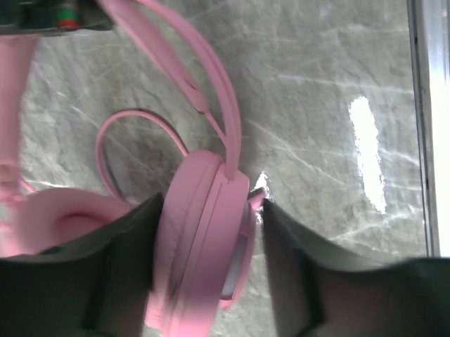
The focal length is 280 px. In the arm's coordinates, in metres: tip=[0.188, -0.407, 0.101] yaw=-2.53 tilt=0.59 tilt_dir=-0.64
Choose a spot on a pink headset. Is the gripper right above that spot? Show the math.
Pink headset: at (205, 240)
Where the gripper would land: (213, 202)
Offset right in the image ≈ 0.004 m
Offset up in the image ≈ -0.004 m
Image right, in the arm's axes = (cos(yaw), sin(yaw)) = (cos(-2.53), sin(-2.53)) = (-0.819, -0.574)
Image up, in the arm's axes = (-sin(yaw), cos(yaw)) = (0.574, -0.819)
Move = offset right × image right + offset up × image up = 0.004 × (-0.819, -0.574) + (-0.004) × (0.574, -0.819) = (-0.006, 0.001) m
New position = tip + move = (0.188, -0.407) + (-0.006, 0.001) = (0.182, -0.406) m
Length of the move = √((-0.006)² + 0.001²) = 0.006 m
Lined up (within 0.02 m)? 0.006 < 0.02, so yes
